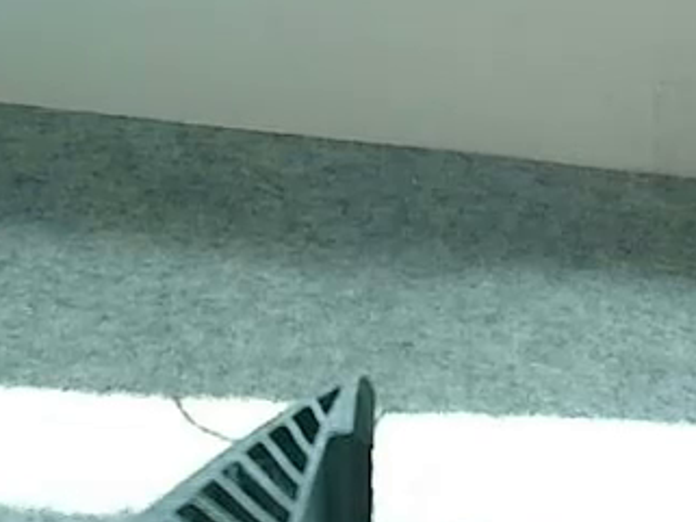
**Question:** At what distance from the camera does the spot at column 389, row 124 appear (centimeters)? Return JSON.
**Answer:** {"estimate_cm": 52.7}

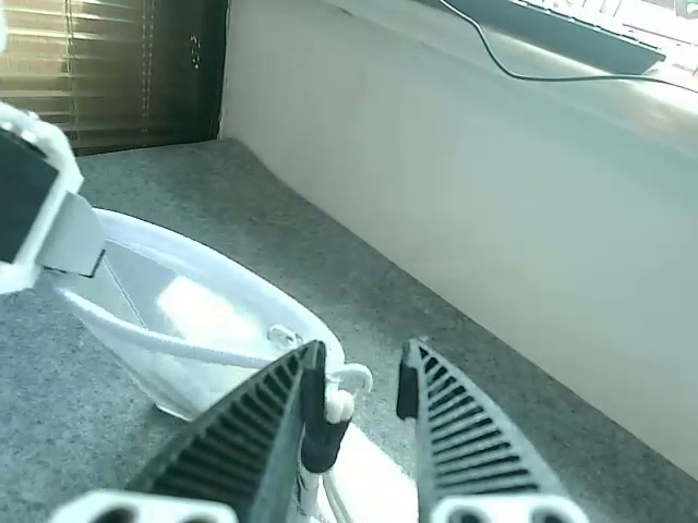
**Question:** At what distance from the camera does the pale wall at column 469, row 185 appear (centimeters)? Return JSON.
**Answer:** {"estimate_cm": 48.1}

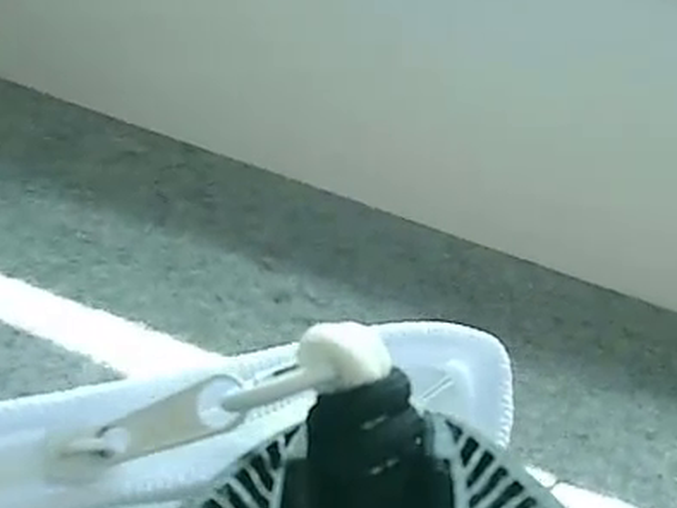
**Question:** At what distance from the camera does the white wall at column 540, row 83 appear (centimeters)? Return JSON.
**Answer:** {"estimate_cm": 48.4}

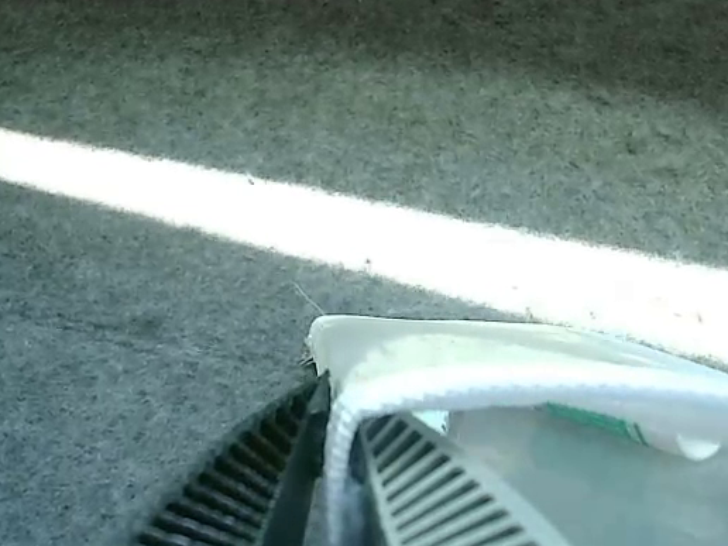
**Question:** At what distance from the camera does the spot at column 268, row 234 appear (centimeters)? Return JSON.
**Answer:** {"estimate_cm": 32.1}

